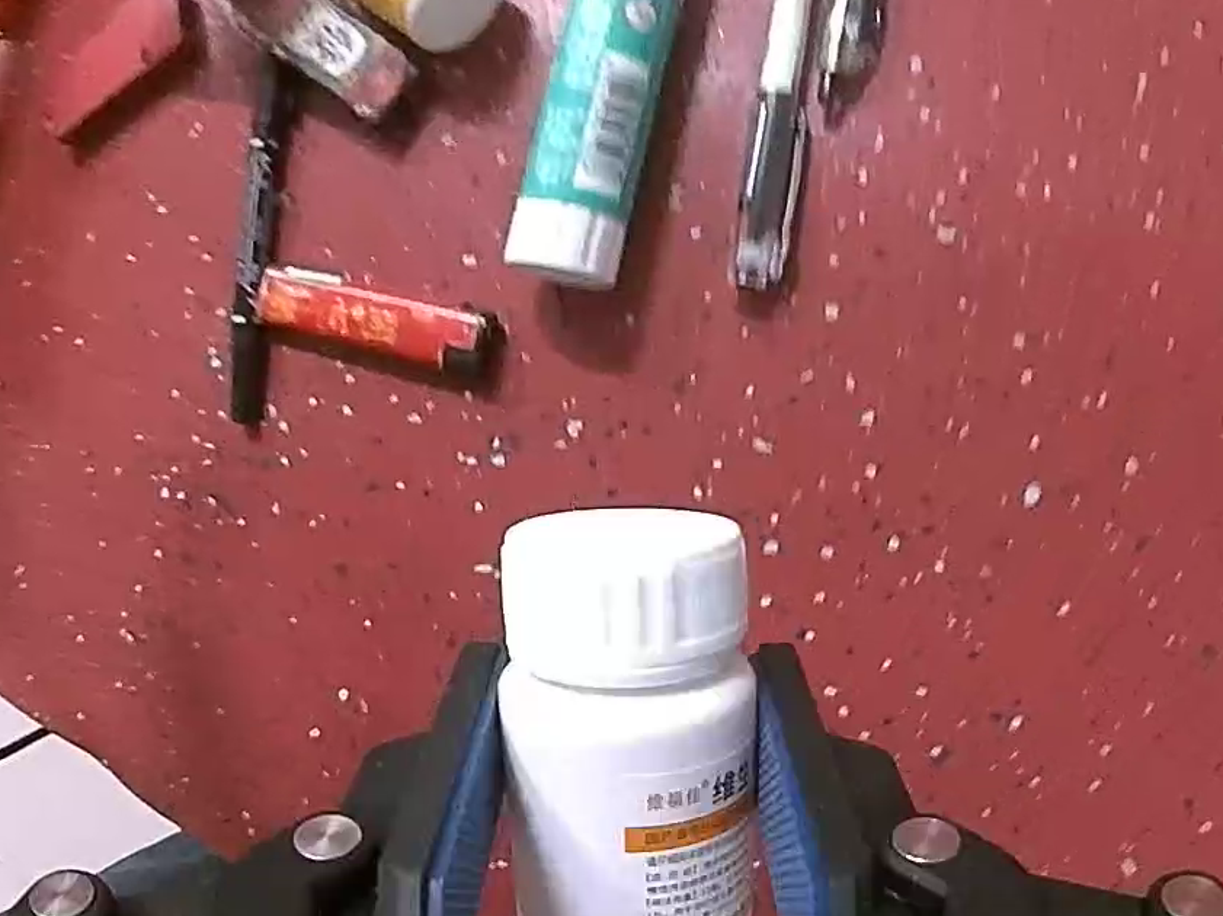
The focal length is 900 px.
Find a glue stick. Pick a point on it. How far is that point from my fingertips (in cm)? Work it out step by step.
Where the fingertips would meet: at (630, 682), depth ~ 12.9 cm
Glue stick: at (591, 137), depth ~ 22.4 cm
Ahead = object depth - fingertip depth = 22.4 - 12.9 = 9.5 cm
Right of the fingertips ~ -0.9 cm
Down from the fingertips ~ -11.4 cm
Total distance = sqrt(ahead**2 + right**2 + down**2) = sqrt(9.5**2 + (-0.9)**2 + (-11.4)**2) = 14.9 cm
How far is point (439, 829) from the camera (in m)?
0.086
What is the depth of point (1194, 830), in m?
0.207
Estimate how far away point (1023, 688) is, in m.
0.224
